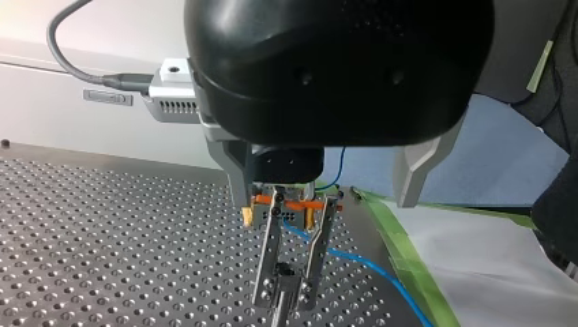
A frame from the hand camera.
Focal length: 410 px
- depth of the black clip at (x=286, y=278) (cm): 20
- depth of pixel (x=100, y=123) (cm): 105
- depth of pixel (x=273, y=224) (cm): 19
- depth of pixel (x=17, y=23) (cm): 118
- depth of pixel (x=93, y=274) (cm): 37
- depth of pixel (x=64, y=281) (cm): 36
